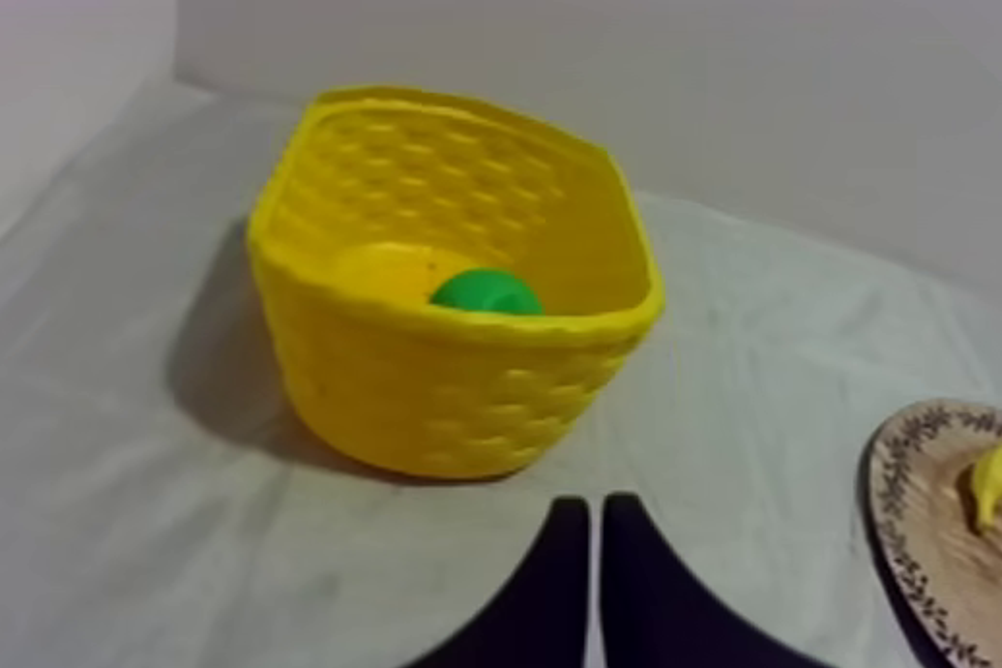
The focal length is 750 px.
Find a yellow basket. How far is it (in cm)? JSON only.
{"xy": [430, 188], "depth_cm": 48.8}
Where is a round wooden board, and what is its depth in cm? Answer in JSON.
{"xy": [993, 595], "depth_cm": 40.6}
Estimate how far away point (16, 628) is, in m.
0.229
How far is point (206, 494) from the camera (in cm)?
31.5
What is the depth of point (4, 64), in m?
0.356
